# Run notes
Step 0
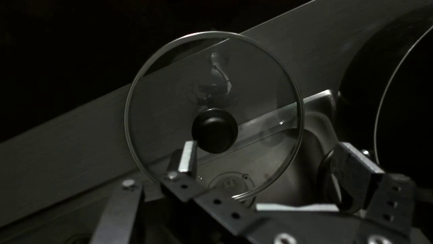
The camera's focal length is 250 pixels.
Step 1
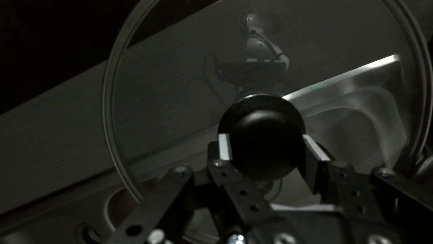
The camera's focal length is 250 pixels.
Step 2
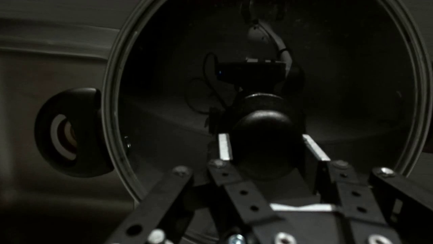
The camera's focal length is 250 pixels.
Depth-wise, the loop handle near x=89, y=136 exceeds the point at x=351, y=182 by four inches.
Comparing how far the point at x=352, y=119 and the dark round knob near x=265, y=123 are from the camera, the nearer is the dark round knob near x=265, y=123.
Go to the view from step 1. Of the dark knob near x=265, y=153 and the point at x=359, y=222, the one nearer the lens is the point at x=359, y=222.
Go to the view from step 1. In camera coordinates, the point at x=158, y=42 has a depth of ten inches.
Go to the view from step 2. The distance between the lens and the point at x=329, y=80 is nine inches.
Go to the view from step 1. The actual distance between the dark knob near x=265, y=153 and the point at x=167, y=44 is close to seven inches.
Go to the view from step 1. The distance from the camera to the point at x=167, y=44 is ten inches.
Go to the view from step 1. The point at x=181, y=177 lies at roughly four inches from the camera.
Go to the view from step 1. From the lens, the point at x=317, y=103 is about eleven inches away.
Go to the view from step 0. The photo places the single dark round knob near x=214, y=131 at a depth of eleven inches.
